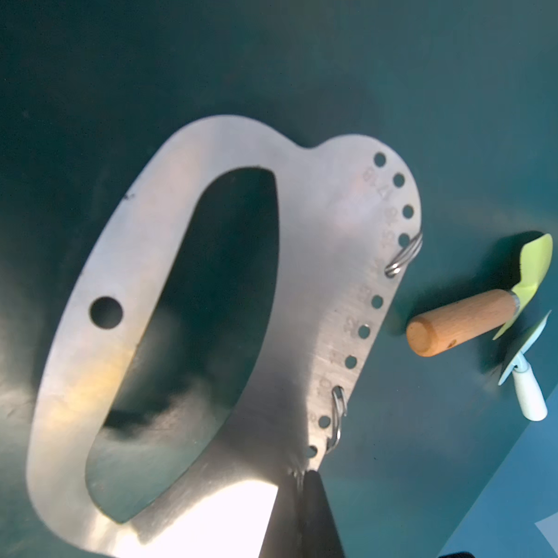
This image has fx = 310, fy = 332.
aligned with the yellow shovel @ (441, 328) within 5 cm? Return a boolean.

false

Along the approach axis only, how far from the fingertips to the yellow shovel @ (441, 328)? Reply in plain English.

In the pointing direction, the distance still to close between the jaws and the yellow shovel @ (441, 328) is 3.4 in.

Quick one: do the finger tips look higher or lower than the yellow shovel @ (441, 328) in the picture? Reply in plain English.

In the picture, the finger tips appear lower than the yellow shovel @ (441, 328).

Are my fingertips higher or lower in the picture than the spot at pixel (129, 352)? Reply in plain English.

In the picture, the fingertips appear lower than the spot at pixel (129, 352).

